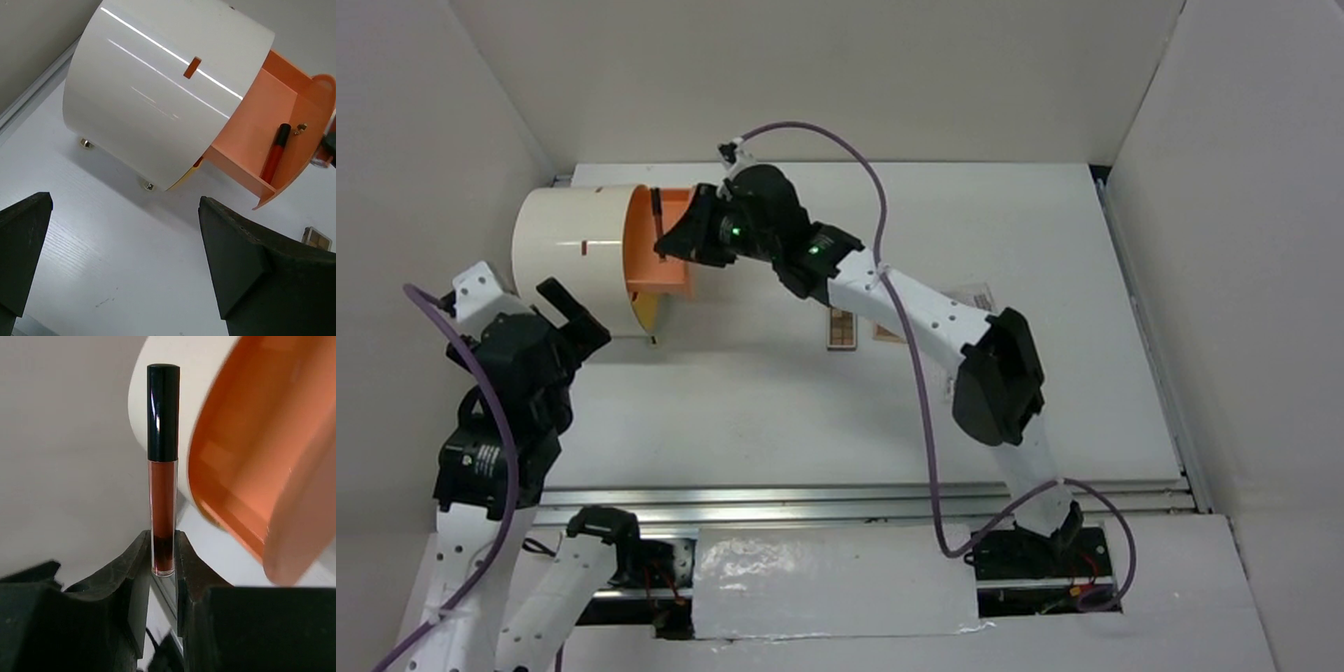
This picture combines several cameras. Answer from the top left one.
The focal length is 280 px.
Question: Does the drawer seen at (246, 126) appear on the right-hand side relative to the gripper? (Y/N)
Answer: Y.

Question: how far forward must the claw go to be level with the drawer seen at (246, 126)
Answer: 17.3 centimetres.

